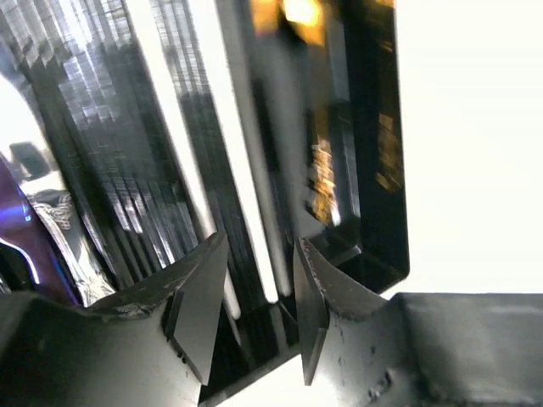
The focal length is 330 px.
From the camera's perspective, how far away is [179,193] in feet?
0.567

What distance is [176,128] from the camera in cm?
16.2

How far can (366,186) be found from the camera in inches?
9.05

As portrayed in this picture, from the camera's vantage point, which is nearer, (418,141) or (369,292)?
(369,292)

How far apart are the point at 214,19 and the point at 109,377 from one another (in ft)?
0.505

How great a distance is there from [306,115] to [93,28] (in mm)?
113

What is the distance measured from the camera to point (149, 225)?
0.170m

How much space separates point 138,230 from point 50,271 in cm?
4.2

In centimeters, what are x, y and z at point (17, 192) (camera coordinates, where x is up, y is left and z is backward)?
(0.6, 10.7, -13.9)

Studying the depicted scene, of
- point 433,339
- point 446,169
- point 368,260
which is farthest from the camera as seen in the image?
point 446,169

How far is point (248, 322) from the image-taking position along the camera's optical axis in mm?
214

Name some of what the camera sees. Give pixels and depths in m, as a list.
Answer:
- tray [378, 211]: 0.230 m

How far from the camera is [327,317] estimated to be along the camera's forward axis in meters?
0.063

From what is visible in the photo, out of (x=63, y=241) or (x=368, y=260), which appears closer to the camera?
(x=63, y=241)

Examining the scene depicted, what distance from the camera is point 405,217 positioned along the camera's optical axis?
21.3 cm

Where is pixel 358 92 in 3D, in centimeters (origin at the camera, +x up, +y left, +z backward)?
(7.0, -5.4, -20.5)

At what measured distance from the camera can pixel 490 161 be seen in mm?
317

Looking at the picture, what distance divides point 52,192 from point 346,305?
0.137 m
